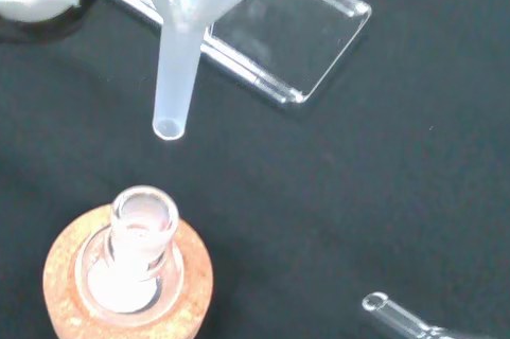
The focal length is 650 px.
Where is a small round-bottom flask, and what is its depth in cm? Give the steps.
Pixel: (129, 273)
Edge pixels: (57, 333), (199, 239)
Size in pixels = √((199 − 57)² + (333 − 239)²) = 170 px
True size ≈ 8.0 cm
Depth = focal length × true size ÷ size in pixels = 650 × 8.0 ÷ 170 = 30.6 cm
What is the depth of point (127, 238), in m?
0.257
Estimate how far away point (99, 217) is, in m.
0.314
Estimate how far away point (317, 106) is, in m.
0.406
